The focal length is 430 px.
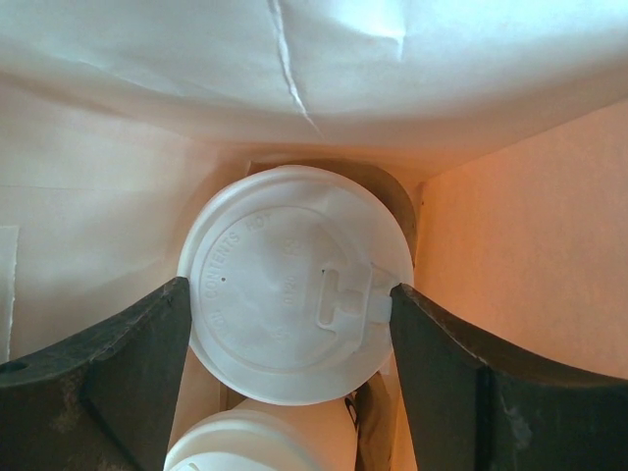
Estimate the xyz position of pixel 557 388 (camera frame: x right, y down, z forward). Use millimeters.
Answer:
(31, 19, 55)

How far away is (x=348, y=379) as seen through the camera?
146 millimetres

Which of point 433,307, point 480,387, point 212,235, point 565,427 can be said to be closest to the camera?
point 565,427

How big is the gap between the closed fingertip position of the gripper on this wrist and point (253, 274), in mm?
15

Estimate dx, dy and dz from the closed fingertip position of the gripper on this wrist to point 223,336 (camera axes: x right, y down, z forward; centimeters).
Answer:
(-2.3, 1.4, -0.6)

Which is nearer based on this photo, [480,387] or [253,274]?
[480,387]

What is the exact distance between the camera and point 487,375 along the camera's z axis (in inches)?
2.93

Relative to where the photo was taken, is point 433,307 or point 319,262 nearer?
point 433,307

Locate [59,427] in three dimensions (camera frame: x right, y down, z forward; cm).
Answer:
(-4.0, 3.0, 6.4)

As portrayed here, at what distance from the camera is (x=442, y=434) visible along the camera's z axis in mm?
97

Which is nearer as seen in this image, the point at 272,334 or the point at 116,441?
the point at 116,441

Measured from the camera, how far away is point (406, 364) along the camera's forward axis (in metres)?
0.125

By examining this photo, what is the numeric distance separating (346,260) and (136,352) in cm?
7.7

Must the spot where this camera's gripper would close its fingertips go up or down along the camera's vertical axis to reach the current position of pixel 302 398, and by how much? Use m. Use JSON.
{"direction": "down", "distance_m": 0.037}

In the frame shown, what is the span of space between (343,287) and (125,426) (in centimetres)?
8.2

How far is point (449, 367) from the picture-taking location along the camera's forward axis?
0.301ft

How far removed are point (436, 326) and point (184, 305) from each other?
78 mm

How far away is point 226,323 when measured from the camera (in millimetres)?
143

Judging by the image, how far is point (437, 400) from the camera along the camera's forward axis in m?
0.100

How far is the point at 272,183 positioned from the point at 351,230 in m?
0.032

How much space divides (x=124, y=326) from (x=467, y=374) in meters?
0.076

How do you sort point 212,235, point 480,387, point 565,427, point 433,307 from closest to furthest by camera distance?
point 565,427 → point 480,387 → point 433,307 → point 212,235

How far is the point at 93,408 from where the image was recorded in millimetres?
74

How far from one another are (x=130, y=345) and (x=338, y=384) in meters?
0.077

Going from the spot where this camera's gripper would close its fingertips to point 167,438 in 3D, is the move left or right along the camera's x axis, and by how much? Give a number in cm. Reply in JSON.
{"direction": "left", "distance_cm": 3.3}

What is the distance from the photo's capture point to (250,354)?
14.4 centimetres

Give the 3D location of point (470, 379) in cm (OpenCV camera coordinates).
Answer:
(3.0, 2.7, 8.1)
